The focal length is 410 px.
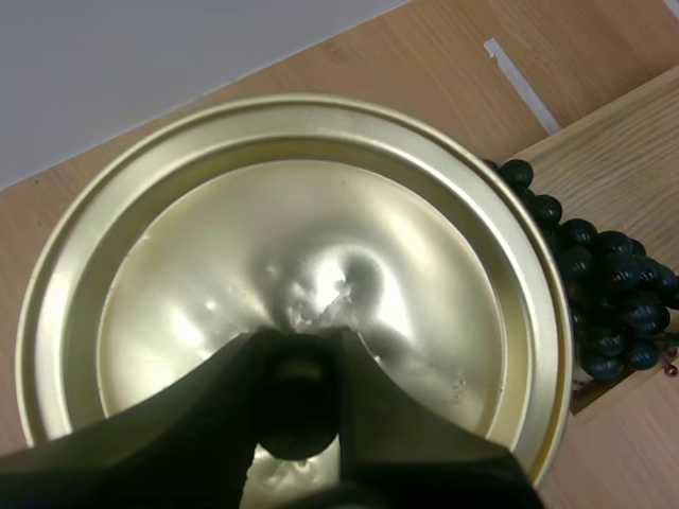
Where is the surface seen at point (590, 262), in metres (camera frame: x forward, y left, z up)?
(0.230, -0.137, -0.005)

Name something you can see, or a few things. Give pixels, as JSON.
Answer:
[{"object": "golden lid", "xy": [286, 287]}]

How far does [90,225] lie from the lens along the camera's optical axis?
14.4 cm

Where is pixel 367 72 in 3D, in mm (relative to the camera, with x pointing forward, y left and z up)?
(305, -15, 134)

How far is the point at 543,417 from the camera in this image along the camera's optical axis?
14.8 centimetres

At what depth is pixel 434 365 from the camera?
0.503 ft

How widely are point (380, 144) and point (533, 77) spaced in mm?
233

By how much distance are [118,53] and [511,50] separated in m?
0.29

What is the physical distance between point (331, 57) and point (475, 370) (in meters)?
0.25

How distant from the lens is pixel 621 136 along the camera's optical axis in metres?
0.30

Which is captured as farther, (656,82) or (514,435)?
(656,82)

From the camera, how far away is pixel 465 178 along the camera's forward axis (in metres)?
0.15

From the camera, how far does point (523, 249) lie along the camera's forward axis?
0.15m

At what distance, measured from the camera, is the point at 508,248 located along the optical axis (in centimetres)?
15.0

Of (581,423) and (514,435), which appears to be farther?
(581,423)

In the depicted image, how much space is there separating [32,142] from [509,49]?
35.0 cm

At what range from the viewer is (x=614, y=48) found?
0.33 m

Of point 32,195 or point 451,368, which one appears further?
point 32,195
